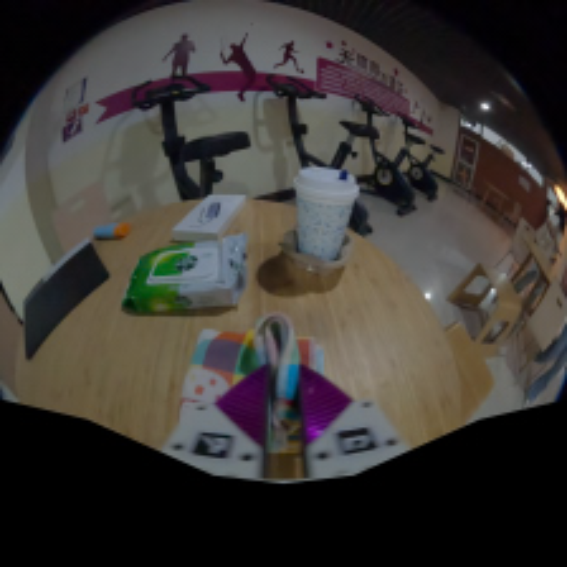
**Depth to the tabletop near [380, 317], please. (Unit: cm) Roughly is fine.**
~29 centimetres.

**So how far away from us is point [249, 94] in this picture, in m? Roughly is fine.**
~1.44 metres.

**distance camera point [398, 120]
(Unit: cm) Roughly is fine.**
~280 centimetres.

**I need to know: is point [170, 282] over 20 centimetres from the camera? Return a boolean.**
True

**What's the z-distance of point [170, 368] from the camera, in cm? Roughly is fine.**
~23 centimetres.

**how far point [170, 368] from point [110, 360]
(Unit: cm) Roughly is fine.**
~10 centimetres.

